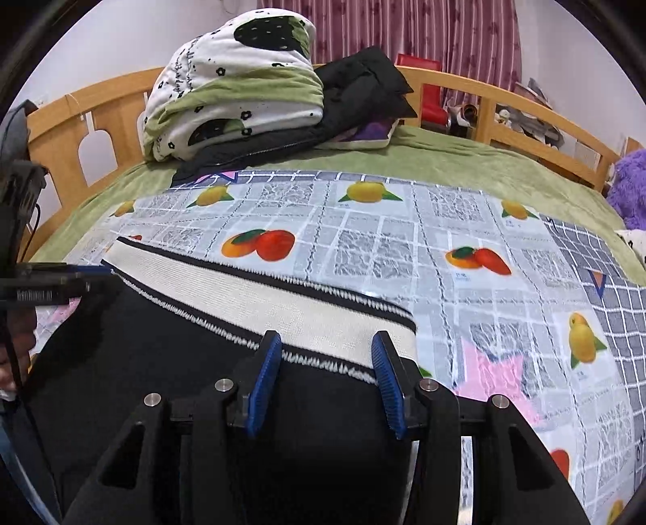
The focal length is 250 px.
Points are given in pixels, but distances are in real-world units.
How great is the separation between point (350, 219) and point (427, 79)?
0.751 metres

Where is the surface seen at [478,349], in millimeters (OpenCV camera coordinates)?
(124, 60, 171)

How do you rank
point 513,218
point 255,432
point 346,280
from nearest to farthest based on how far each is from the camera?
point 255,432, point 346,280, point 513,218

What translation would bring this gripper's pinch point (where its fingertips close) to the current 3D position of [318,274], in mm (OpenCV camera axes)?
(-10, -38, 101)

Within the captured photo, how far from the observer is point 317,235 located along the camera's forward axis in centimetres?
27.5

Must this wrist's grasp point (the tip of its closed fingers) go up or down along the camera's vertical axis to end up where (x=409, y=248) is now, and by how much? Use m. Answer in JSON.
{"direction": "up", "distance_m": 0.066}

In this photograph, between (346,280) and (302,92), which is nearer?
(346,280)

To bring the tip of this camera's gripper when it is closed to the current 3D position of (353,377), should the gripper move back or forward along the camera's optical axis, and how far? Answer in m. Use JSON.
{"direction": "back", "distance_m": 0.028}

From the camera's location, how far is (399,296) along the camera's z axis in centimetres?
21.1

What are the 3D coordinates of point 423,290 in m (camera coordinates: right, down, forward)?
(0.088, 0.014, 0.216)

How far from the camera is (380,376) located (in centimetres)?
9.1

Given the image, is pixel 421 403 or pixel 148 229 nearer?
pixel 421 403

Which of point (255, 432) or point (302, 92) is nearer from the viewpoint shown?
point (255, 432)

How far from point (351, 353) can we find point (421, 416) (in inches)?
1.68

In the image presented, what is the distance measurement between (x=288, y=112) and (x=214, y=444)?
57.0 cm

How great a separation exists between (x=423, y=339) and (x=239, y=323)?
14.0 centimetres

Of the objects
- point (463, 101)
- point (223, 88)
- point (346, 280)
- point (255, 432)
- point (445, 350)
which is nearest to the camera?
point (255, 432)

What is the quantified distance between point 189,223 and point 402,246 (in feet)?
0.948

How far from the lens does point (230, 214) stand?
32.3cm

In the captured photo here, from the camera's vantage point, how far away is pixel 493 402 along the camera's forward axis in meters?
0.062

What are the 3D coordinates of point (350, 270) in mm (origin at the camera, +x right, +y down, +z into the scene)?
(22, -5, 233)

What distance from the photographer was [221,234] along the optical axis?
11.26 inches

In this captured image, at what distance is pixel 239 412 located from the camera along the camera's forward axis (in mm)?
64

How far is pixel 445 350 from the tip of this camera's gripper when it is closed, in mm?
105

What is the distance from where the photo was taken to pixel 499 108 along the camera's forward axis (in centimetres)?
112.1

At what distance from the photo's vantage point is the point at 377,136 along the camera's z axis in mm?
523

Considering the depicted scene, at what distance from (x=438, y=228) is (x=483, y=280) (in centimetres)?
9.3
